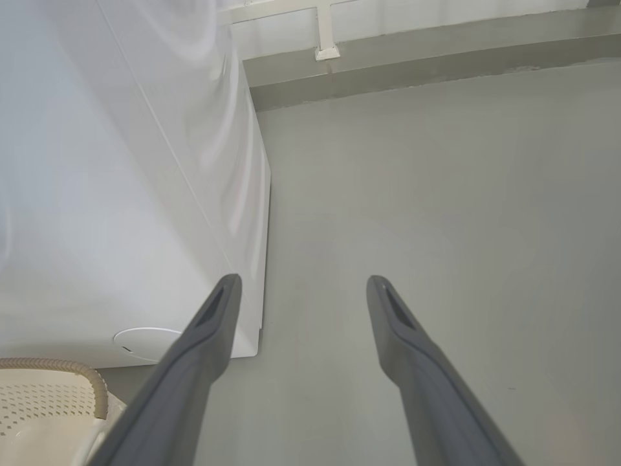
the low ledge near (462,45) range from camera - 944mm
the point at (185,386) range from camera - 64mm
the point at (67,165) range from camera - 194mm
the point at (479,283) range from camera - 484mm
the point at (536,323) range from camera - 428mm
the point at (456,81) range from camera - 957mm
